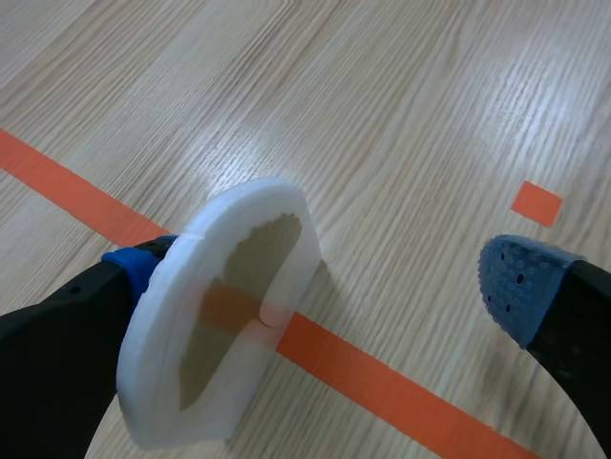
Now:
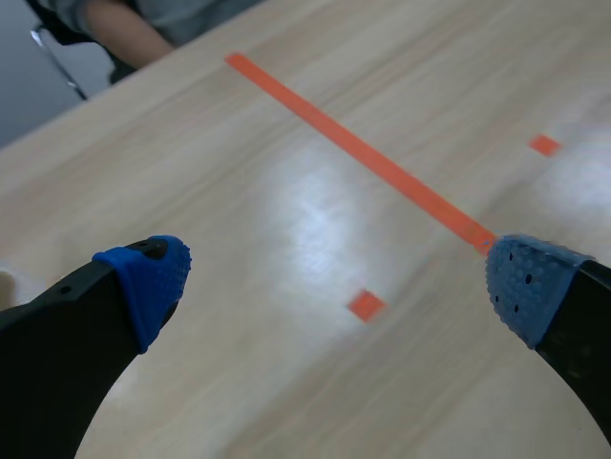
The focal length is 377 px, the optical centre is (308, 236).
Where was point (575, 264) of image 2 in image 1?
on the gripper
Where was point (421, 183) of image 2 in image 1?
[375, 365]
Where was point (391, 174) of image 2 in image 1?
[318, 356]
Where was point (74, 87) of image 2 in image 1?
out of view
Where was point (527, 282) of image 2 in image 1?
on the gripper
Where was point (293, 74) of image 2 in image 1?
[102, 161]
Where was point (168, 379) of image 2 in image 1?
out of view
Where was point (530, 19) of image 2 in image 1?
out of view
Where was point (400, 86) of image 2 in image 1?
[293, 151]
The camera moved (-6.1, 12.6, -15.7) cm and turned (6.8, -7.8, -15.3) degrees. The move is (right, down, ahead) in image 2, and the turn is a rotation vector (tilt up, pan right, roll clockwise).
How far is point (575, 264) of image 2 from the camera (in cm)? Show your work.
In image 1: it moves with the camera, so can't triangulate
Depth by eye ≈ 7.8 cm
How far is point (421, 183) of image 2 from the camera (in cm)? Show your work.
In image 1: (375, 365)
Lens distortion: small
Without the rotation = (375, 365) rotated by (-6.8, 7.8, 15.3) degrees = (388, 443)
Parallax in y = 443 - 183 = 260 px
Pixels from centre = 443 - 236 = 207 px
Depth = (focal length · move down - pixels from centre · move ahead) / parallax = (377 · 12.6 - 207 · (-15.7)) / 260 = (4750.2 - (-3249.9)) / 260 = 8000.1 / 260 = 30.8 cm
